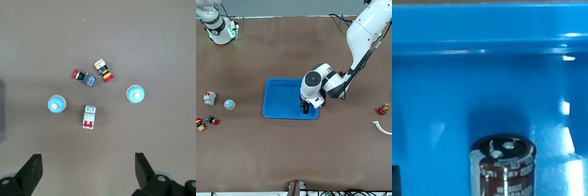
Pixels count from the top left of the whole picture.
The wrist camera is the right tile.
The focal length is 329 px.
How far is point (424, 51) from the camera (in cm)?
15.3
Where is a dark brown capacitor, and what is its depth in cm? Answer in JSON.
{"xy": [503, 192], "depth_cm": 13.7}
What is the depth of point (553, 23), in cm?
12.1
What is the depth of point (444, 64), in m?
0.16
